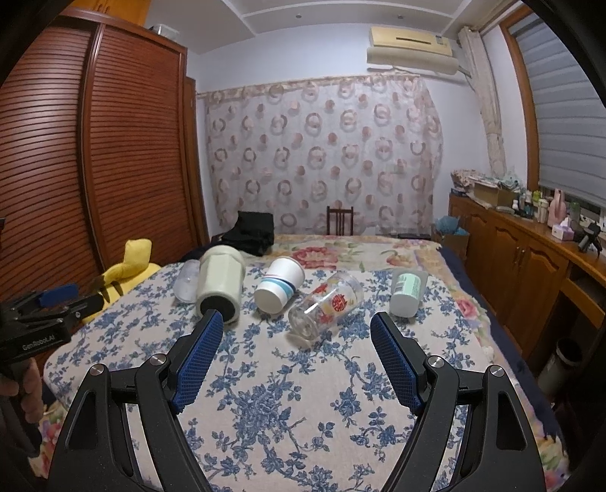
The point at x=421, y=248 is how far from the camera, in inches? About 48.4 in from the camera.
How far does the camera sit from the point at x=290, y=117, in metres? It's about 1.891 m away.
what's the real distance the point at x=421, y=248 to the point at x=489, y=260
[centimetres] Roughly 58.2 cm in a straight line.
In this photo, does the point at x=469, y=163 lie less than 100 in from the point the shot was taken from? yep
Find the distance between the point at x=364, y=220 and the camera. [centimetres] Roughly 210.8 cm.
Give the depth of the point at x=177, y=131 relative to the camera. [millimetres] It's about 1128 mm away.
